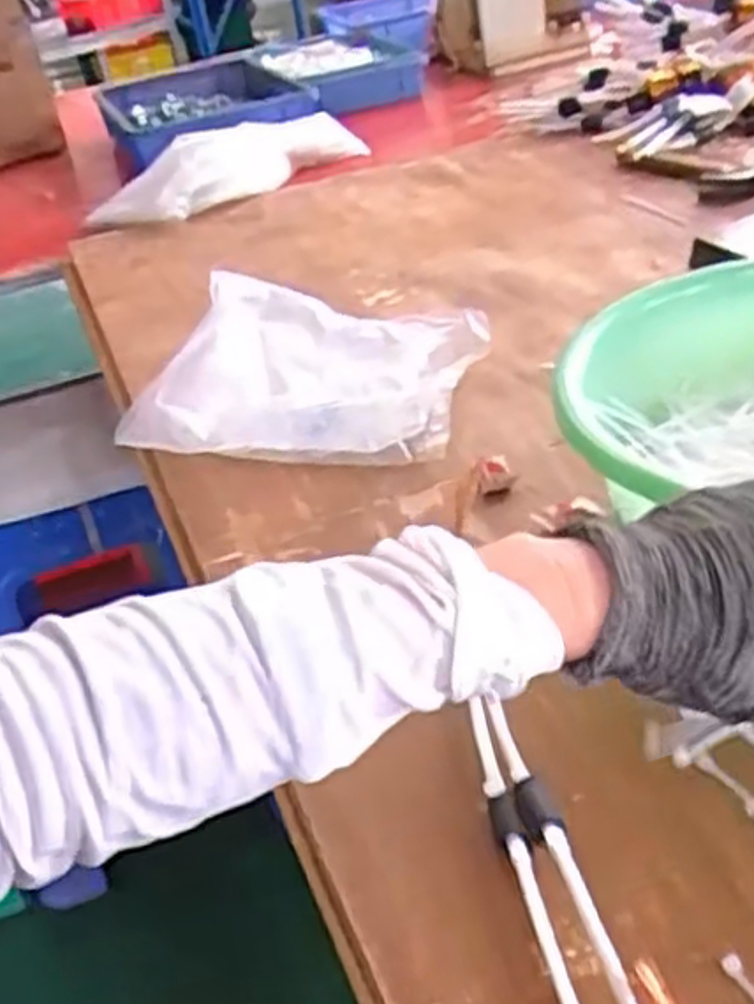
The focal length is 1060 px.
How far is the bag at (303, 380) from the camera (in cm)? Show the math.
Opposite edges: (126, 410), (450, 434)
True size ≈ 25.9 cm
Apparent size = √((450 − 126)² + (434 − 410)²) = 325 px
Depth = focal length × true size ÷ apparent size = 1060 × 25.9 ÷ 325 = 84.5 cm
